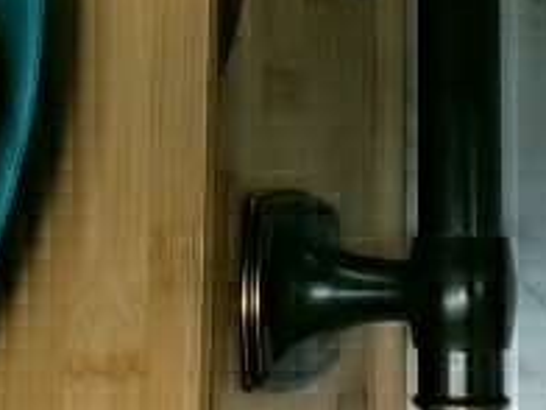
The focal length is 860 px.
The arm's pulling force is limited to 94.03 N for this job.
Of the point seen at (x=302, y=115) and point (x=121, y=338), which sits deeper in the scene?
The point seen at (x=302, y=115)

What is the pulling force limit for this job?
94.03 N

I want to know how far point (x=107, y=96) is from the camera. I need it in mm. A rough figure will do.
208 millimeters

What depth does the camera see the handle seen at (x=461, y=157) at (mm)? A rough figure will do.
207 millimeters

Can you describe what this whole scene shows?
A dark metal bar, held by a flared post with copper-coloured edges, is fixed to a light wooden piece with a visible grain. Part of a teal curved object shows at the left edge, and a pale grey surface lies along the right side.

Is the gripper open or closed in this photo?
The gripper isn't visible here, so I can't tell whether it is open or closed.

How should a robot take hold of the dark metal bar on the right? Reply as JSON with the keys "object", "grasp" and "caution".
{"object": "dark metal bar", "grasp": "close the fingers around the straight part of the bar, away from the mounting post", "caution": "it is fixed in place, so pull gently and do not try to lift it off"}

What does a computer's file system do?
It organises how files are stored on a drive and keeps track of where to find them.

